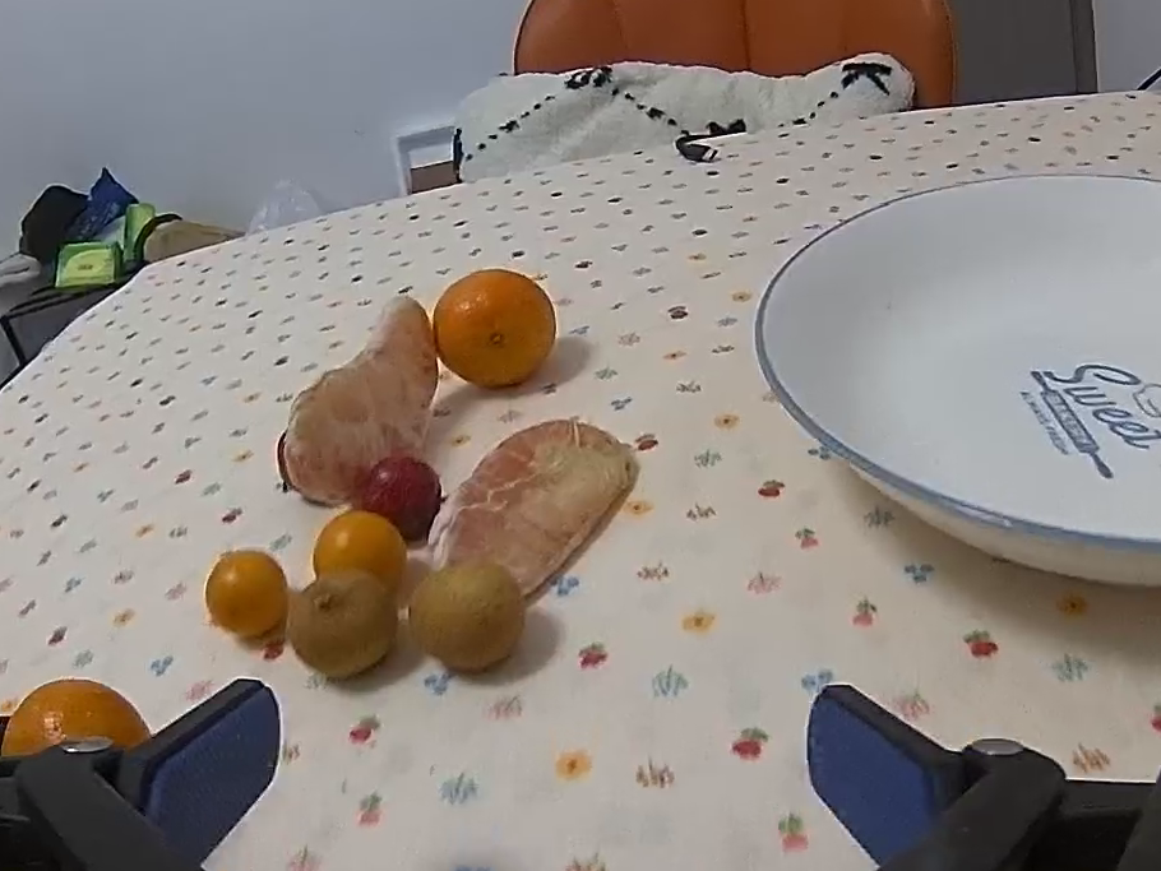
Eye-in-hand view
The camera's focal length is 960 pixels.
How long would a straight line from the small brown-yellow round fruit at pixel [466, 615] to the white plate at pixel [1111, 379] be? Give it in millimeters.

I get 201 millimeters.

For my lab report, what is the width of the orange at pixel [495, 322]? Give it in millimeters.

Probably around 42 millimeters.

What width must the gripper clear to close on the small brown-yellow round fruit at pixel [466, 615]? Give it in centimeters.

2.7 centimeters, roughly.

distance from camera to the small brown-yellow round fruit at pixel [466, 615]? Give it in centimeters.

Close to 21.8 centimeters.

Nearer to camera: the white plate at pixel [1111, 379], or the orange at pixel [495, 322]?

The white plate, I think.

